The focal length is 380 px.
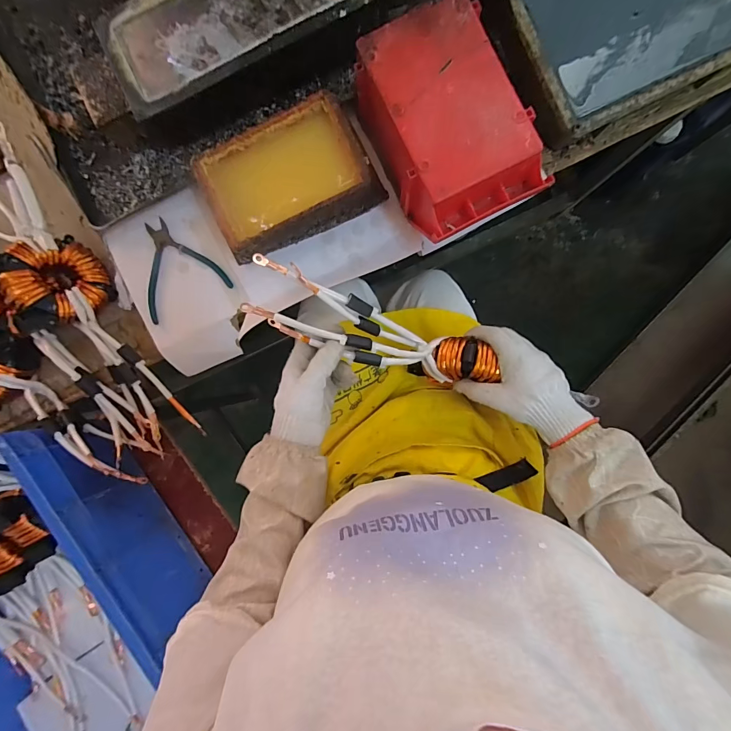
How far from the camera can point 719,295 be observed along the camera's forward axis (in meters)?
1.084

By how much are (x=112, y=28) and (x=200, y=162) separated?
189 millimetres

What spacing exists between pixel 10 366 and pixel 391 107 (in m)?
0.635

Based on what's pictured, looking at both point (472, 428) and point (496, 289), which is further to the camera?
point (496, 289)

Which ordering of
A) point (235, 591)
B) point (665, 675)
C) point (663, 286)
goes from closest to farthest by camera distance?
point (665, 675)
point (235, 591)
point (663, 286)

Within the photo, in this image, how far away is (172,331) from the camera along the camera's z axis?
56.3 cm

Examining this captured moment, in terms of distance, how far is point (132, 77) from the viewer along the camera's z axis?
474 millimetres

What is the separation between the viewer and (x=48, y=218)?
585mm

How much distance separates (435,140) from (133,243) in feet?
1.447

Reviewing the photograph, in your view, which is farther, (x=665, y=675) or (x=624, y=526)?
(x=624, y=526)

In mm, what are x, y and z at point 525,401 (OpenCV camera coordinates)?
(177, 40, 424)

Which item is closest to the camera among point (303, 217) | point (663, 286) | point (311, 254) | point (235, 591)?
point (235, 591)

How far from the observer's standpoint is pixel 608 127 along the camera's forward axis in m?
0.541

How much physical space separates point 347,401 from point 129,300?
1.181 ft

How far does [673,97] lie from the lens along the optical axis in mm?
538

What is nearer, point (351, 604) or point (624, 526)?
point (351, 604)

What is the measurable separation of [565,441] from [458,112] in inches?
14.93

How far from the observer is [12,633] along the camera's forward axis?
0.672 m

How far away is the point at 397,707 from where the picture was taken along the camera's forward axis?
17.5 cm

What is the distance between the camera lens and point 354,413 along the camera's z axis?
546mm

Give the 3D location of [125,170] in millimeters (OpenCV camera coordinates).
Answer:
(-352, -286, 562)

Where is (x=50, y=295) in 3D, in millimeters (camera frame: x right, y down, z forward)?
(-424, -94, 517)

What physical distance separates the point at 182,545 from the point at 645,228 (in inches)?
63.89
